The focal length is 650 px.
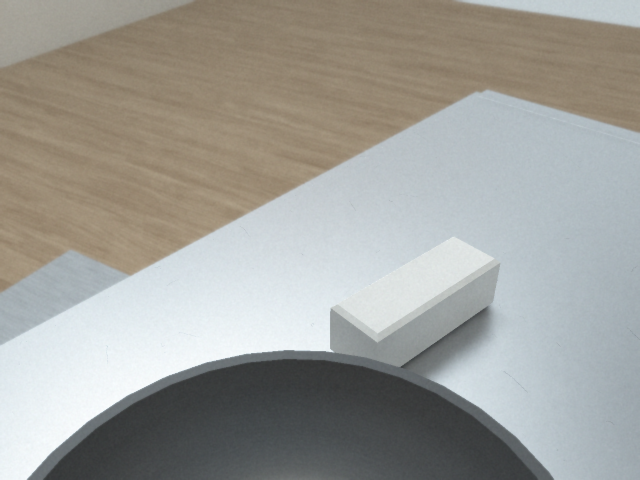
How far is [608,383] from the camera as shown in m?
0.183

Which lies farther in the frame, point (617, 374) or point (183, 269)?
point (183, 269)

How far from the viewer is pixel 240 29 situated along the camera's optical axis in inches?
159.89

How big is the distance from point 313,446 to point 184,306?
0.251ft

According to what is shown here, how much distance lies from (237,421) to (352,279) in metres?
0.081

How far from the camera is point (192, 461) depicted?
0.149 meters

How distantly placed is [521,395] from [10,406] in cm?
14.0

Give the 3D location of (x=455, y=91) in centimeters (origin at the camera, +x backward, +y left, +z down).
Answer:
(-320.8, -66.9, -73.3)

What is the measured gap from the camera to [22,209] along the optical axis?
2.313 meters

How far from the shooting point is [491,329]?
202 mm

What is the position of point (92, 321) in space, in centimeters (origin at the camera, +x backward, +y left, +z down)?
(-20.6, 7.2, 2.6)

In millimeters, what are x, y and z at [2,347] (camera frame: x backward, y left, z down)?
(-196, 96, 32)

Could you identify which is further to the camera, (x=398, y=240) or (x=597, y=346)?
(x=398, y=240)

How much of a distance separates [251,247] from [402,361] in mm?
78

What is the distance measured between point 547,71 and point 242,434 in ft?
11.884

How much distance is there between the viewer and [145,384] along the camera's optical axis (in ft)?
0.602

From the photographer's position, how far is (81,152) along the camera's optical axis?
2.678m

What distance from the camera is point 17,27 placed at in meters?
3.517

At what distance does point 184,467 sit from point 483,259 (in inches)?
4.21

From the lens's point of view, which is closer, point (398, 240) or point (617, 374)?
point (617, 374)

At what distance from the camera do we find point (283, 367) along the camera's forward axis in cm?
15.5
